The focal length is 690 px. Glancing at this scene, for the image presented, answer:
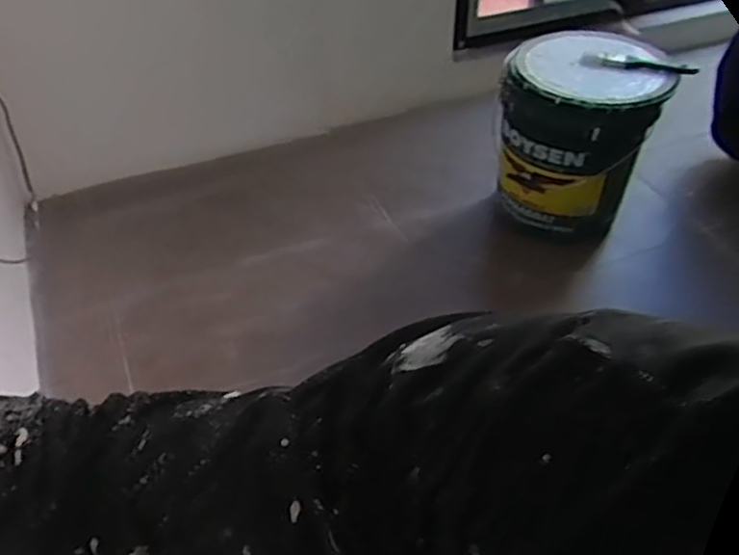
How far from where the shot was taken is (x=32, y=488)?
289 millimetres

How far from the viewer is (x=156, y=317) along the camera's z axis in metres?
1.404

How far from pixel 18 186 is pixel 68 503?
126.0cm

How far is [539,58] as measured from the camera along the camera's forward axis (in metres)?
1.602

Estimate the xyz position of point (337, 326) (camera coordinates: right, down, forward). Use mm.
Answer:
(-65, 98, 1400)

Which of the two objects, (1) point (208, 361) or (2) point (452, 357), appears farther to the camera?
(1) point (208, 361)

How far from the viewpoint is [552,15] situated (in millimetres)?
2529

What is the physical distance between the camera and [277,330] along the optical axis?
54.69 inches

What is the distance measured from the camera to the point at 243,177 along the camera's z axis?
5.699 ft

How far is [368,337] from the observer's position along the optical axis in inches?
54.72

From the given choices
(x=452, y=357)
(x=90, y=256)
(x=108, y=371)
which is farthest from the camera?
(x=90, y=256)

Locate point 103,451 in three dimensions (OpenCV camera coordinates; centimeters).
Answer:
(-11.6, 7.5, 30.2)

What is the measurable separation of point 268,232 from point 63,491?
139.3cm

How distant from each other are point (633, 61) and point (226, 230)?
3.296ft

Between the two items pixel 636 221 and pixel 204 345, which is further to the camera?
pixel 636 221

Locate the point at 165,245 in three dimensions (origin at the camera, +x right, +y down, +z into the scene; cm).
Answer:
(-47.1, -7.4, 160.2)

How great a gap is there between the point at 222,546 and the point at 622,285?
1491 millimetres

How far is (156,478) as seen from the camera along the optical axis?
288mm

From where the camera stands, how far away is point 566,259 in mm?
1574

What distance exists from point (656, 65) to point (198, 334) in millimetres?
1144

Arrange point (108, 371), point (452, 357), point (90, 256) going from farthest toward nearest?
point (90, 256)
point (108, 371)
point (452, 357)

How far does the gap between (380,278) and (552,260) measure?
41.9cm

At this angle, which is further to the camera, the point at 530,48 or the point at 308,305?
the point at 530,48
